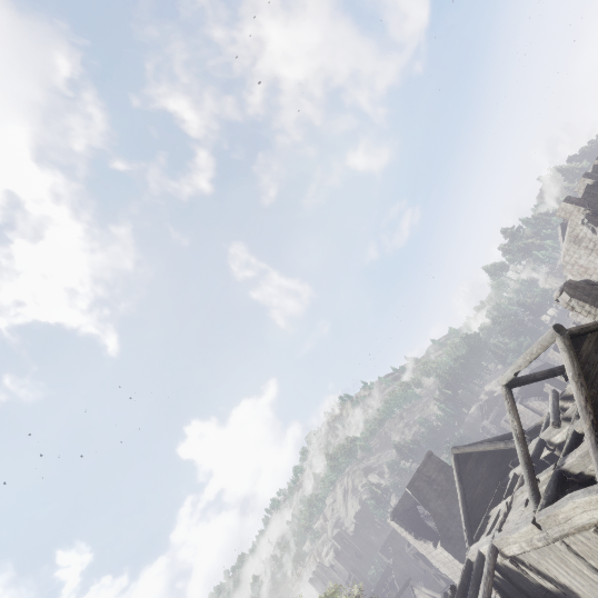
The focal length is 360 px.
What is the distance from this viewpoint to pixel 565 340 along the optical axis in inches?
505

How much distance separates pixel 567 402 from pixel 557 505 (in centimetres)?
1065

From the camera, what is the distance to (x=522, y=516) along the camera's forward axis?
1534 cm

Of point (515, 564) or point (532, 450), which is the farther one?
point (532, 450)

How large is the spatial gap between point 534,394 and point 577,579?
41693 mm

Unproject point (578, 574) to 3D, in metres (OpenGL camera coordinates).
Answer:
(10.25, -10.07, -13.30)

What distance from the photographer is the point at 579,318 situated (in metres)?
33.0

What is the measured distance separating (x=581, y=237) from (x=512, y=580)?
83.1 feet

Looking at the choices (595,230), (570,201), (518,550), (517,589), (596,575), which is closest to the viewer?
(596,575)

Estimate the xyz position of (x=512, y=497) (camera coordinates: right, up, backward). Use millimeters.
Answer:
(10749, -9937, -18114)

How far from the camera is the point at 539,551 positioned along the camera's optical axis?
567 inches

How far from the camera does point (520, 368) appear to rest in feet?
50.5

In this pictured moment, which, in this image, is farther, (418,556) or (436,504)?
(418,556)

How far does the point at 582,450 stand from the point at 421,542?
937 inches

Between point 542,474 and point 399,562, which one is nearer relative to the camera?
point 542,474

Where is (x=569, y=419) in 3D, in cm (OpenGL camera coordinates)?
(1338, -594, -1784)

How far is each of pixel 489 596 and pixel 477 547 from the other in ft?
11.9

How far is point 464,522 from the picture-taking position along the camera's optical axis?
69.8 ft

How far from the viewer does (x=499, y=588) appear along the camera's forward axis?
19.4 m

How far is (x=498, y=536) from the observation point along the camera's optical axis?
1642 cm

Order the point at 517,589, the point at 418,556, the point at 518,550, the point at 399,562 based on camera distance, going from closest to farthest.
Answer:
the point at 518,550, the point at 517,589, the point at 418,556, the point at 399,562

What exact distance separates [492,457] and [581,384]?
1449cm

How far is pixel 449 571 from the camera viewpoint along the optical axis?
98.5 feet
